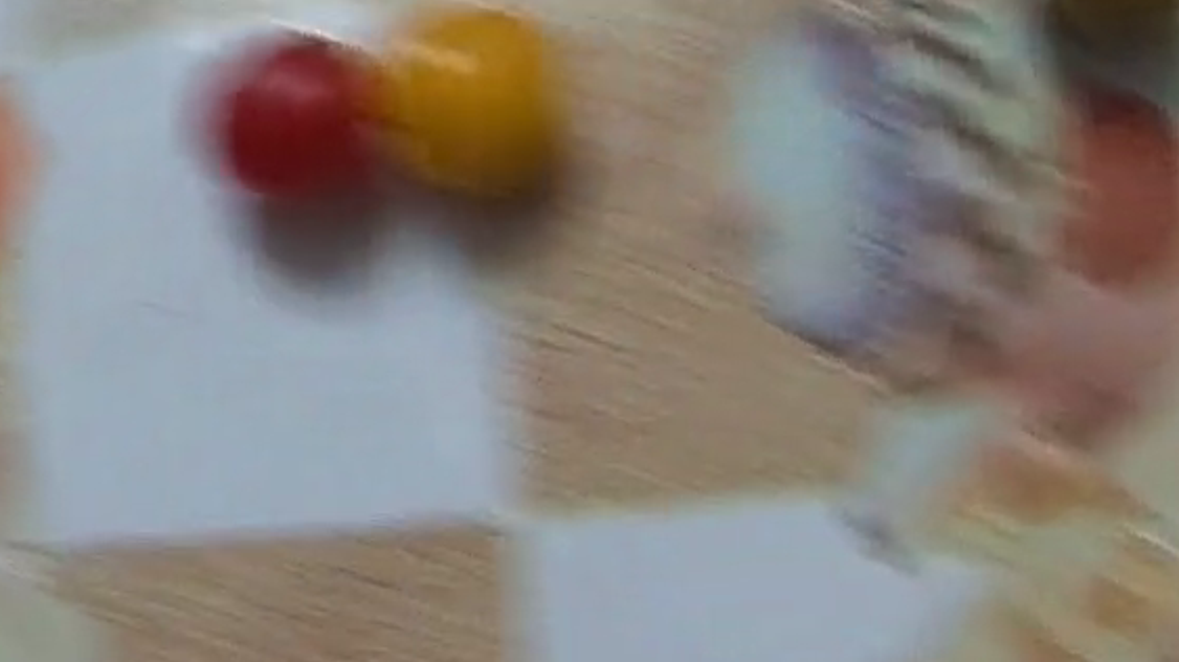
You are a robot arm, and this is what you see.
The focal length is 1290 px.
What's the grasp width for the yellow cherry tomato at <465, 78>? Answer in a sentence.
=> It's about 2.0 cm across.
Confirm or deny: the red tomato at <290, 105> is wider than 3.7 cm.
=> No.
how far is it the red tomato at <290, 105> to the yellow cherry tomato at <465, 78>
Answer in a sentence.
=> That's roughly 2.0 cm.
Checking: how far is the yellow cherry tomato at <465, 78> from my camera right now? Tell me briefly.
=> Around 13.8 cm.
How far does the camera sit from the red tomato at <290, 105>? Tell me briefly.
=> Roughly 14.2 cm.
